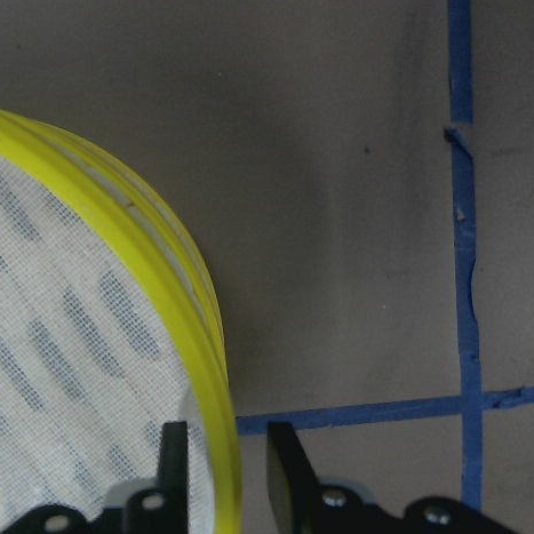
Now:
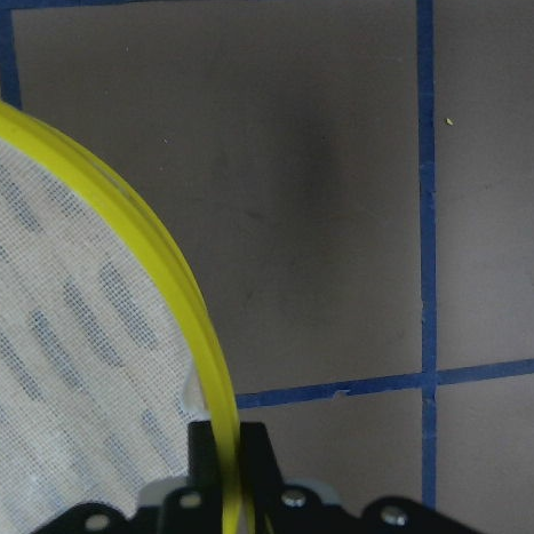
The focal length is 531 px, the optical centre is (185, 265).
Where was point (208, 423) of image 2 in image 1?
on the gripper
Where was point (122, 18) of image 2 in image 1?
out of view
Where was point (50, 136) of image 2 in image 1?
moved
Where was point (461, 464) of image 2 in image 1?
out of view
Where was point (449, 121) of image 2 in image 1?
out of view
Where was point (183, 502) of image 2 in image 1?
on the gripper
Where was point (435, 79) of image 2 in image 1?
out of view
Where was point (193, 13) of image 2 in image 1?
out of view
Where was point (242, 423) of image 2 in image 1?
on the gripper
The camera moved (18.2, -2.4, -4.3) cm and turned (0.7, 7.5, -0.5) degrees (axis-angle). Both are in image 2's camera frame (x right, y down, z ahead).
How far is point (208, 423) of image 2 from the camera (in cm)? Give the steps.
In image 1: it moves with the camera, so can't triangulate
Estimated depth ~ 15.7 cm
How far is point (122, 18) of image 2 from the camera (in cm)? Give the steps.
In image 1: out of view, so can't triangulate
Estimated depth ~ 28.2 cm
